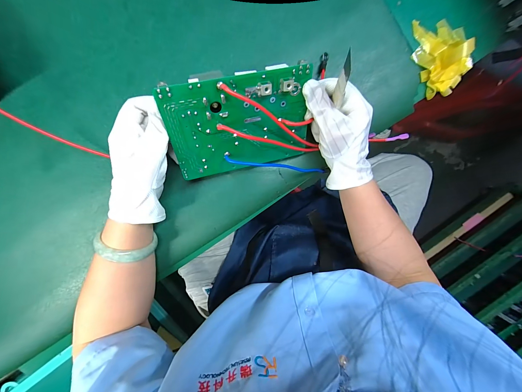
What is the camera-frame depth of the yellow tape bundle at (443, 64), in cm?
31.7
